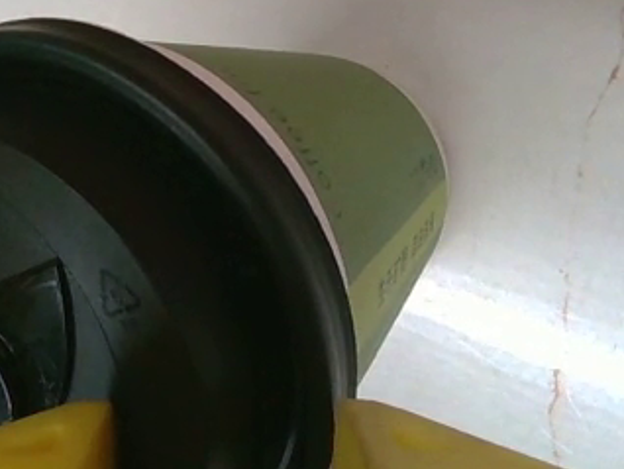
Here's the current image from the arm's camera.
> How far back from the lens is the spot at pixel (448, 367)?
around 21.0 cm
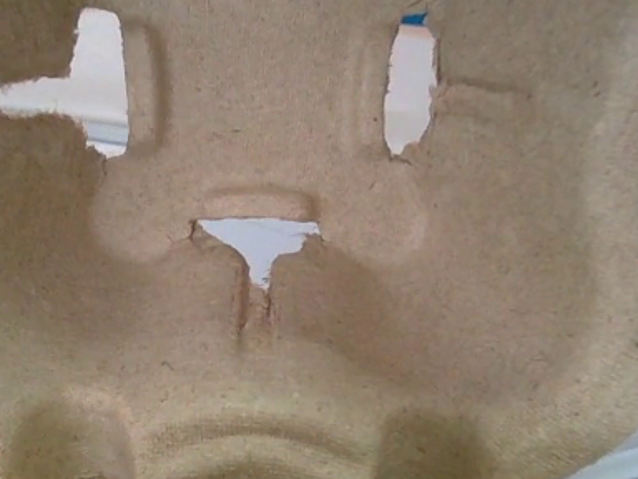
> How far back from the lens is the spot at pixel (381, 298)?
around 10.2 cm
